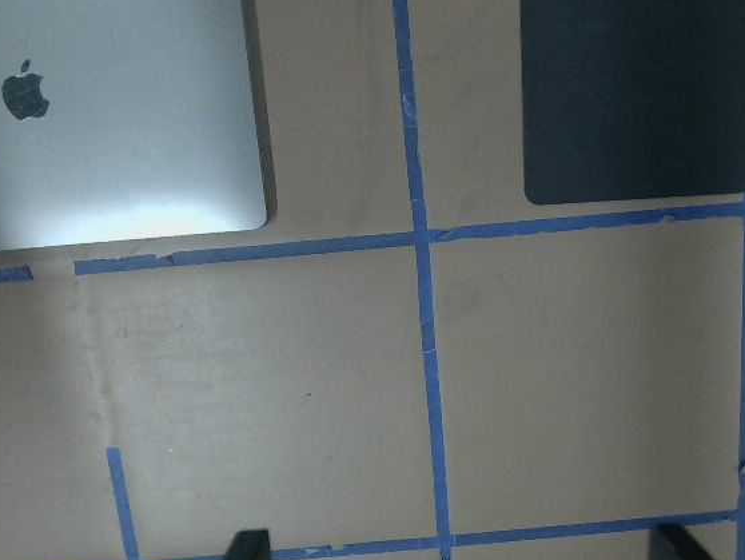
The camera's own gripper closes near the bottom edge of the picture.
Q: In tool terms, how much left/right and up/down until the tool tip points at the notebook at (114, 116)?
(A) left by 214 mm, up by 163 mm
(B) left by 214 mm, down by 163 mm
(C) right by 214 mm, down by 163 mm
(D) right by 214 mm, up by 163 mm
A: A
Q: how far forward must the claw go to be level with the notebook at (114, 116)
(A) 69 mm
(B) 563 mm
(C) 139 mm
(D) 280 mm
A: D
